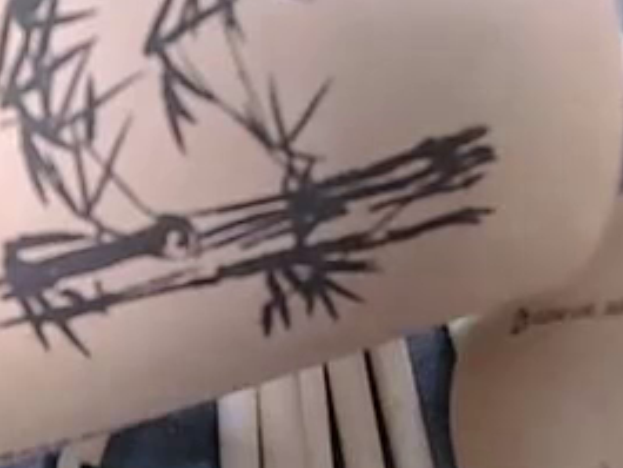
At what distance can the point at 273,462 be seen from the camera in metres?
0.153

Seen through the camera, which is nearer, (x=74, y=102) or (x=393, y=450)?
(x=74, y=102)

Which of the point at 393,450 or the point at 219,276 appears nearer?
the point at 219,276

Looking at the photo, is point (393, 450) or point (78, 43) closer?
point (78, 43)

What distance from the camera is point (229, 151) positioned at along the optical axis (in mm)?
86

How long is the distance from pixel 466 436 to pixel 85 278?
3.22 inches

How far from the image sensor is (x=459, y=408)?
0.153 m

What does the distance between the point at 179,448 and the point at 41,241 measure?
7.8 cm

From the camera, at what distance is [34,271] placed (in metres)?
0.080

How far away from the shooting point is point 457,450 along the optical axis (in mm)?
156

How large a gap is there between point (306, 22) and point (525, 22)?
0.018 metres

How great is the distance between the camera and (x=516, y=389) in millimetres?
133

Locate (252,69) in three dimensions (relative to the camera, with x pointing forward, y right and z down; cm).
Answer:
(8.7, -0.5, -1.3)

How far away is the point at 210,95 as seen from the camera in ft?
0.279

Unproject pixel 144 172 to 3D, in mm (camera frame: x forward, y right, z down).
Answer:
(83, -13, -5)

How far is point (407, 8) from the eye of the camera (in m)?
0.092

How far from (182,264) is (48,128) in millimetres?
15

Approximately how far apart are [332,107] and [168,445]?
3.05 inches

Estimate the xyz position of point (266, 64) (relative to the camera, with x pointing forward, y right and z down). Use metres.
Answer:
(0.087, -0.004, -0.014)

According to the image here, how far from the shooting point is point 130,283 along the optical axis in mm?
84

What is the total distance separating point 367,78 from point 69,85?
0.025m
